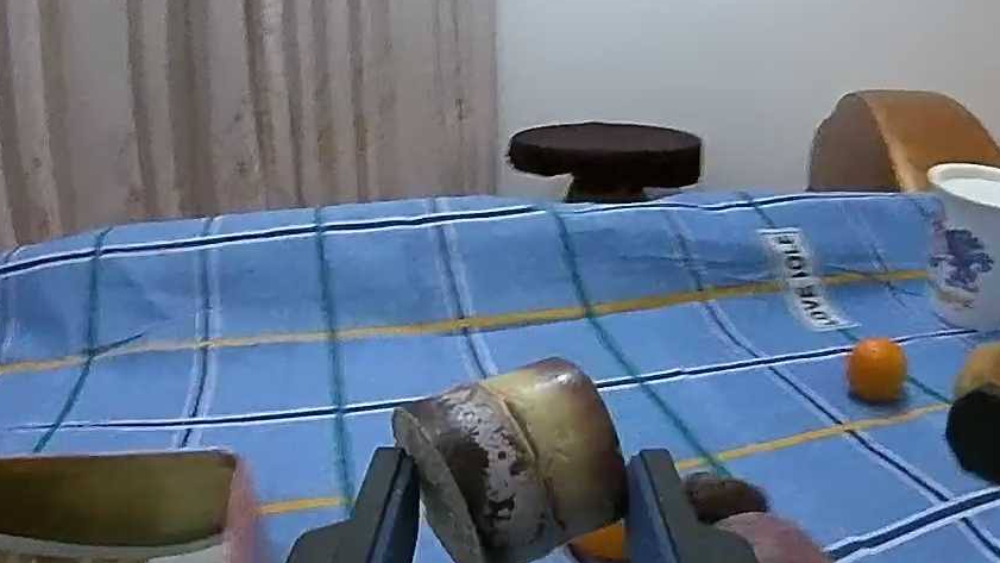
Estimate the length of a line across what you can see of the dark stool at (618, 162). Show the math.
Actual span: about 59.7 cm
Endpoints: (508, 162), (702, 162)
Apparent span = 702 - 508 = 194 px
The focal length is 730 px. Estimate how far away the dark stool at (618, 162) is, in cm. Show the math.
Distance from the camera = focal length * actual span / apparent span = 730 * 59.7 / 194 = 224.6 cm
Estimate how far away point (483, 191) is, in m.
2.667
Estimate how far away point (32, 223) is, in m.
1.016
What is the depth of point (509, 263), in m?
0.460
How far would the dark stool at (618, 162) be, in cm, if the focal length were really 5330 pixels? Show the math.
Distance from the camera = focal length * actual span / apparent span = 5330 * 59.7 / 194 = 1640.2 cm
